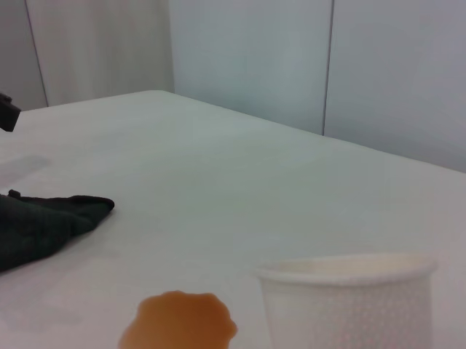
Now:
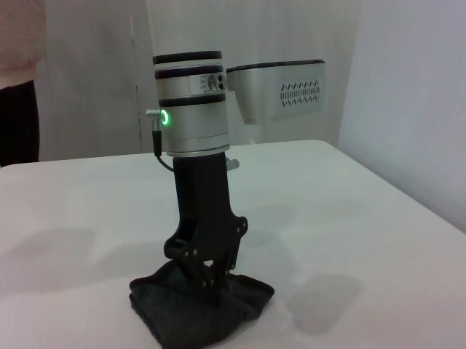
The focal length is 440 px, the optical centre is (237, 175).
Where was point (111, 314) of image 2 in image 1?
out of view
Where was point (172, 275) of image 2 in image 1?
out of view
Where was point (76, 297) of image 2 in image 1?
out of view
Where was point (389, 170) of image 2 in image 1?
[226, 101]
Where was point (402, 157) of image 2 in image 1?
[234, 84]
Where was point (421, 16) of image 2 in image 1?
out of view
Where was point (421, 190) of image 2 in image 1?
[257, 109]
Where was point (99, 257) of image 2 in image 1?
out of view
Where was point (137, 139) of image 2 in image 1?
out of view
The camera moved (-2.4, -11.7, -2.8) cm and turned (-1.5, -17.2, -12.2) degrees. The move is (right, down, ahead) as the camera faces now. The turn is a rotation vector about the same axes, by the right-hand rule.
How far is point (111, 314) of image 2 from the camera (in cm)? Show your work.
In image 1: out of view, so can't triangulate
Depth by eye: about 41.4 cm
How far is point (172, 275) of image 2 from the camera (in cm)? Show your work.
In image 1: out of view, so can't triangulate
Depth by eye: about 42.0 cm
